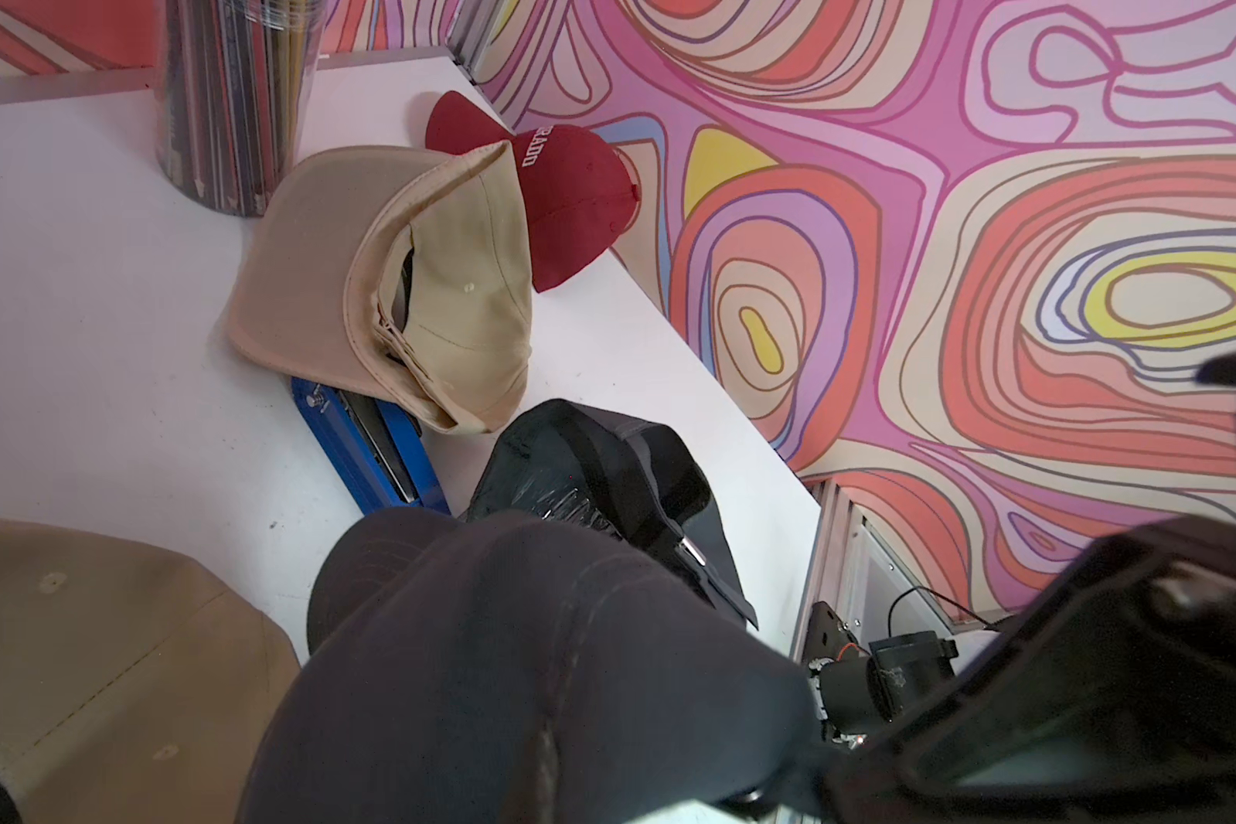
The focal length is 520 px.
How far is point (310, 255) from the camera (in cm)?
35.9
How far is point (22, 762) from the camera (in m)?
0.20
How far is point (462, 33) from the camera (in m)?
0.66
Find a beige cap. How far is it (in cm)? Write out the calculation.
Position in the image: (369, 204)
Edge pixels: (235, 287), (530, 287)
Span in the image = 530 - 235 = 295 px
Actual span ~ 21.8 cm
Depth = focal length * actual span / span in the image = 520 * 21.8 / 295 = 38.4 cm
